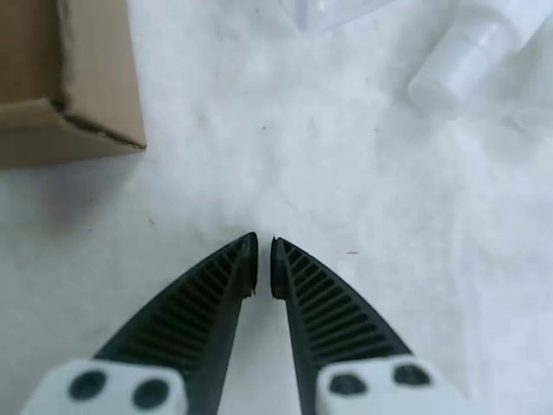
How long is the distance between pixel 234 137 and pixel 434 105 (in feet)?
0.292

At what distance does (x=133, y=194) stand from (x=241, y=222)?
47 mm

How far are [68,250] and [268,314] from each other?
8.8 centimetres

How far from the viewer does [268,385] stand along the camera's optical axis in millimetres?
167

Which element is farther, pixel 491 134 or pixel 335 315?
pixel 491 134

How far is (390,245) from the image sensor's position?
0.573 ft

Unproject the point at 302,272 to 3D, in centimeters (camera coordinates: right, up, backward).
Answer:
(0.6, -1.9, -11.6)

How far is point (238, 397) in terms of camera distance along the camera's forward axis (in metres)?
0.166

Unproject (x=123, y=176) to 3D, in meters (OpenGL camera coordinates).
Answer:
(-0.069, 0.013, -0.167)

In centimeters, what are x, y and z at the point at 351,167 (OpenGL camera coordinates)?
(3.0, 1.8, -17.4)

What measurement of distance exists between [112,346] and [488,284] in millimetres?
159

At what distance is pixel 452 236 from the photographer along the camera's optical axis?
0.578ft

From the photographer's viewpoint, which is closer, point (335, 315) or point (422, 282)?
point (335, 315)

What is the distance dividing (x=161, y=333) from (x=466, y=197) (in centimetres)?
14.5

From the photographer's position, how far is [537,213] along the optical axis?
0.180m

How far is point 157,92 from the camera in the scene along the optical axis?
0.557 ft

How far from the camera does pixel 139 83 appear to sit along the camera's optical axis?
0.550ft

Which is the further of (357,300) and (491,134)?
(491,134)

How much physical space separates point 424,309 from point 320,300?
3.59 inches

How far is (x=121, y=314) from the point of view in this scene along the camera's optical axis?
0.539 ft

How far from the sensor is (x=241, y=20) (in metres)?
0.171
